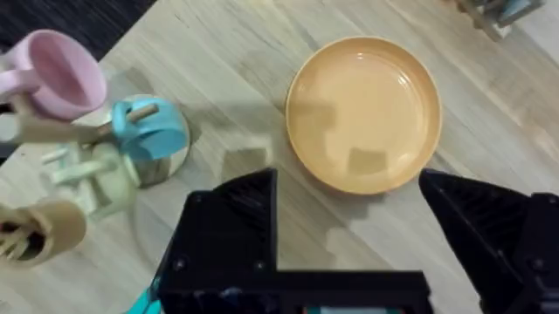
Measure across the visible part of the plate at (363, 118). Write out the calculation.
True size: about 17.6 cm
Edges: (309, 170), (417, 61)
Size in the image = sqrt((417 - 309)^2 + (170 - 61)^2) = 153 px
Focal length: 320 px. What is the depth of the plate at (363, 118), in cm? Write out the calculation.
Distance from the camera = focal length * true size / size in the image = 320 * 17.6 / 153 = 36.8 cm
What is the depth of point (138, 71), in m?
0.366
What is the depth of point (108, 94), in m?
0.364
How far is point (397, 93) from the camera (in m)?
0.381
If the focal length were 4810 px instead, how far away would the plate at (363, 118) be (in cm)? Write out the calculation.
Distance from the camera = focal length * true size / size in the image = 4810 * 17.6 / 153 = 553.3 cm
